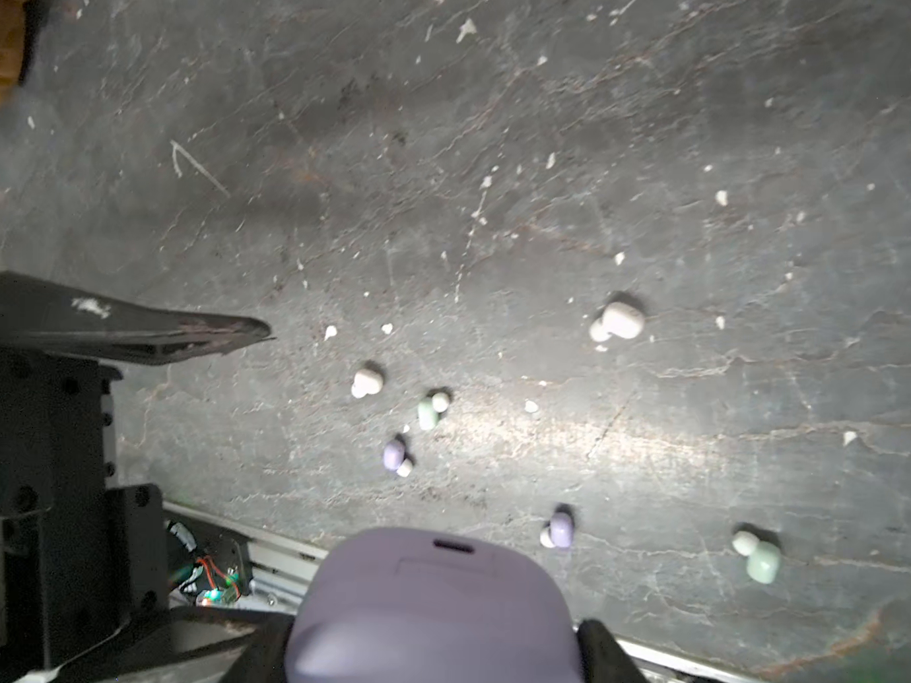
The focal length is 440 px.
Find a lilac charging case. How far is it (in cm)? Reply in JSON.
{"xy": [434, 656], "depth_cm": 8.1}
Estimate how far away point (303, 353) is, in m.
0.359
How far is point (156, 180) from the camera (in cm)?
37.7
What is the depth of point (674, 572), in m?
0.277
